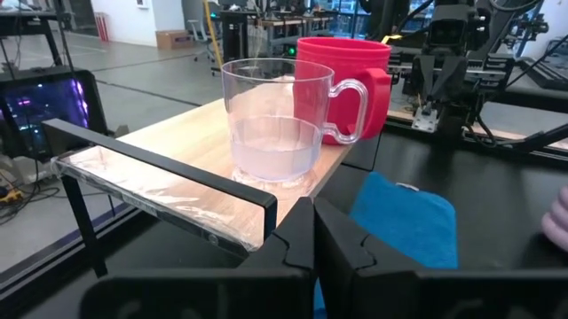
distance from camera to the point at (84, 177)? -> about 22.2 cm
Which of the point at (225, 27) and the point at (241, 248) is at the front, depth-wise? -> the point at (241, 248)
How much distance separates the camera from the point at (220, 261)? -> about 33.8 cm
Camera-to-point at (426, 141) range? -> about 66.1 cm
